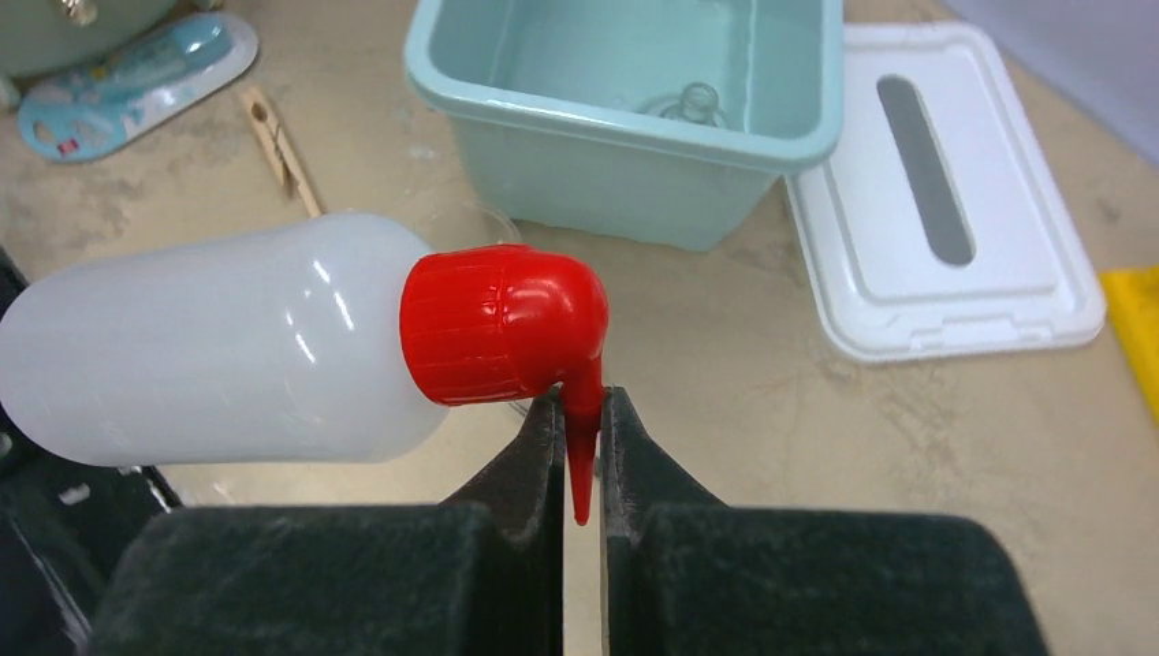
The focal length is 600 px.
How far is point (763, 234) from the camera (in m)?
0.428
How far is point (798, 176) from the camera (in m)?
0.431
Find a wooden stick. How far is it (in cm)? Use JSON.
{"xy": [267, 126], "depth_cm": 40.9}
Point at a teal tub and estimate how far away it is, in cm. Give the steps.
Pixel: (666, 170)
Edge pixels: (453, 125), (839, 125)
Span in the image = 839 - 453 = 386 px
True span ~ 19.1 cm
Depth = focal length * true span / span in the image = 600 * 19.1 / 386 = 29.7 cm
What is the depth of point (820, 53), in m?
0.301
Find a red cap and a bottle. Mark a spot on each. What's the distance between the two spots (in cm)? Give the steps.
Red cap: pixel (505, 304), depth ~ 11.2 cm
Bottle: pixel (291, 342), depth ~ 11.6 cm
Offset in the image plane ~ 4.3 cm
Depth offset = 11.6 - 11.2 = 0.4 cm
Total distance = sqrt(offset in the image plane**2 + depth offset**2) = sqrt(4.3**2 + 0.4**2) = 4.3 cm
